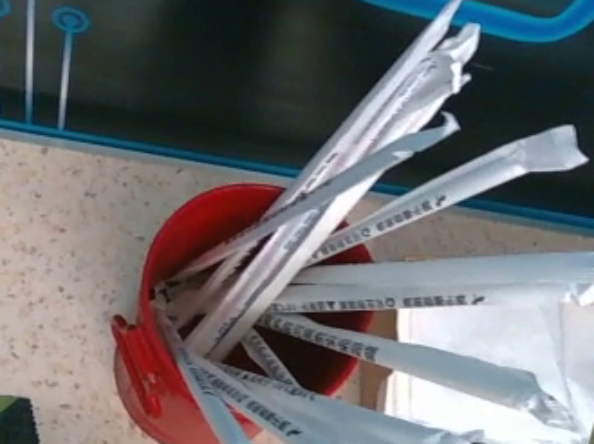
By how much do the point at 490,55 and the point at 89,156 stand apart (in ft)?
0.755

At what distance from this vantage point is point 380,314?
0.381 meters

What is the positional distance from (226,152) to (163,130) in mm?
43

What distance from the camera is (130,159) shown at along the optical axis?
0.412 meters

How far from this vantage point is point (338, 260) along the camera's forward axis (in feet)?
1.013

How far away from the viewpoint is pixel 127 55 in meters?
0.362

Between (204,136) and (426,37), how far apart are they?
21.4 cm

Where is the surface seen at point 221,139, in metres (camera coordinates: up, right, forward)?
(0.051, -0.047, 0.433)

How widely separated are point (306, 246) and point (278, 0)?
122mm

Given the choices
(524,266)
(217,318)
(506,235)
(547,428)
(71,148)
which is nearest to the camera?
(524,266)

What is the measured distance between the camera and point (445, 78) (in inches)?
9.89

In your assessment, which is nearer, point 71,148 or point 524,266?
point 524,266

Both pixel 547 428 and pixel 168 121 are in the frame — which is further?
pixel 168 121

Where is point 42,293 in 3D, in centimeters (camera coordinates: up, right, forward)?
(-3.6, -13.1, 36.4)

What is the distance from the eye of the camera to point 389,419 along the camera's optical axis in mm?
212

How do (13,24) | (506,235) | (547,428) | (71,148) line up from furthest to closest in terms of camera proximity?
1. (506,235)
2. (71,148)
3. (547,428)
4. (13,24)

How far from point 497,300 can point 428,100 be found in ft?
0.248

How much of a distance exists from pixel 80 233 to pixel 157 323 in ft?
0.433

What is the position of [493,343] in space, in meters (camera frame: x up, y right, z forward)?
(-0.065, 0.106, 0.382)

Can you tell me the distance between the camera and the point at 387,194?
46.6 cm

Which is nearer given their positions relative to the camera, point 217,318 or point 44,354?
point 217,318

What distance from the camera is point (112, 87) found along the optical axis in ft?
1.265

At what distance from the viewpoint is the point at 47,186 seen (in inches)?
15.29
